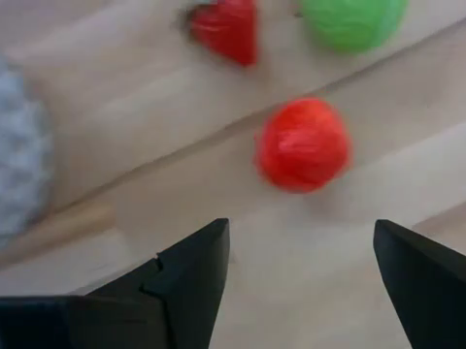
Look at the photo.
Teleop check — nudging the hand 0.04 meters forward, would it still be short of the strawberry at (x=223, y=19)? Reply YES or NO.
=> YES.
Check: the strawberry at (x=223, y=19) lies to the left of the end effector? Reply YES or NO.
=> YES.
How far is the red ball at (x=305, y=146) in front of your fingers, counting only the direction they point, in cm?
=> 3.5 centimeters.
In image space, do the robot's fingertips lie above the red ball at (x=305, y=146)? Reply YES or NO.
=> NO.
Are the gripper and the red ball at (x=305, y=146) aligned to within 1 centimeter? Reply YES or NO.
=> NO.
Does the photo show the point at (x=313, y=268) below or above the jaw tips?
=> Below.
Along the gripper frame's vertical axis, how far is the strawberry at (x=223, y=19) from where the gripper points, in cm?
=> 7.4 centimeters up.
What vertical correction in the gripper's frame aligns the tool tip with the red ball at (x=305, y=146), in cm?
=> 2.2 centimeters up.
